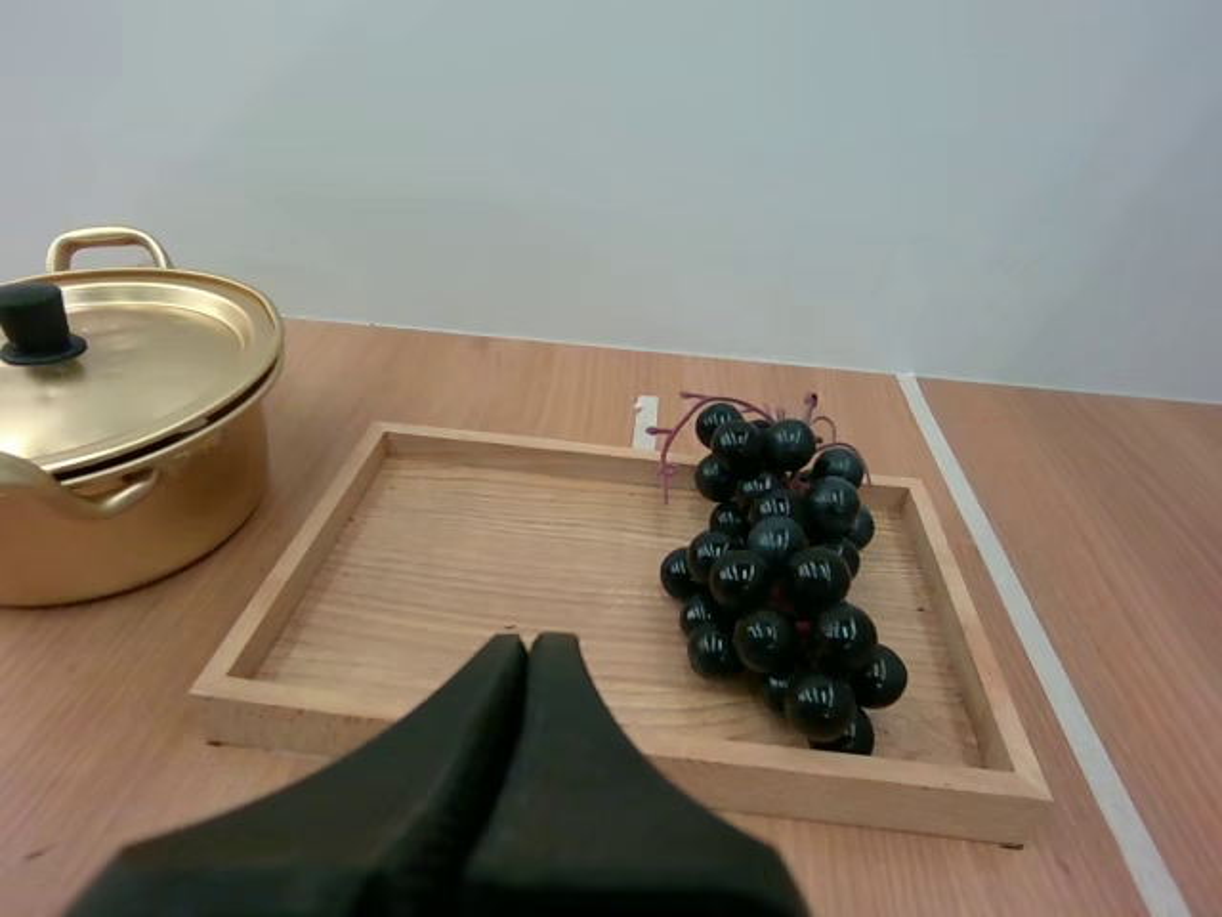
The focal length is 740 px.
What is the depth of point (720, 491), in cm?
30.3
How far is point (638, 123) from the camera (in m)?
0.40
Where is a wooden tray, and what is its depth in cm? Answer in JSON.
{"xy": [447, 539], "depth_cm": 31.2}
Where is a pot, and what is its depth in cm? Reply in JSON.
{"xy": [138, 371], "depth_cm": 28.1}
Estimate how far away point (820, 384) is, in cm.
46.1
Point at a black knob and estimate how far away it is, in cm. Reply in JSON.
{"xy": [41, 339], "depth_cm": 27.4}
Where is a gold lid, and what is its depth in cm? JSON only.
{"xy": [180, 342], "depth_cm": 30.5}
